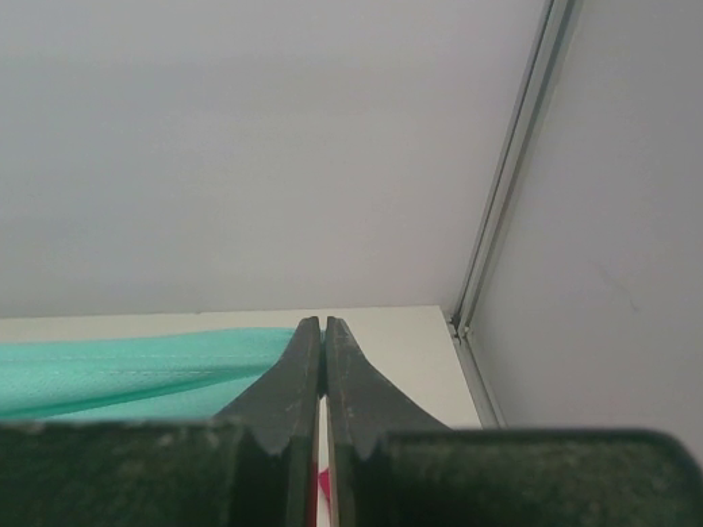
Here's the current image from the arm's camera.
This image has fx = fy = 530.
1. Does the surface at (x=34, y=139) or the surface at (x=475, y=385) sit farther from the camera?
The surface at (x=475, y=385)
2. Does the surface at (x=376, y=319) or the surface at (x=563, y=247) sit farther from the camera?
The surface at (x=376, y=319)
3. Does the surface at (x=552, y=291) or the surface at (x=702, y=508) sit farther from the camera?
The surface at (x=552, y=291)
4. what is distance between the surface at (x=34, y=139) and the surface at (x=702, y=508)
29.5 inches
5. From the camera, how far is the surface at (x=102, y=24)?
21.9 inches
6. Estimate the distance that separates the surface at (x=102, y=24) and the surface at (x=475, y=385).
27.4 inches
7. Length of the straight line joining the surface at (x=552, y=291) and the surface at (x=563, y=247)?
2.3 inches
